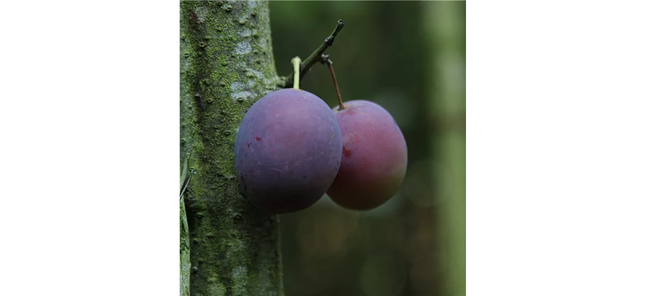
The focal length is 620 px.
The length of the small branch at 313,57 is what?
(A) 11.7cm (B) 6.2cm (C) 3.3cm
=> C
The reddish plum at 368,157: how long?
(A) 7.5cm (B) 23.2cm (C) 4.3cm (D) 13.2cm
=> C
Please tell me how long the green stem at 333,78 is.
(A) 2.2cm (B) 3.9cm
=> A
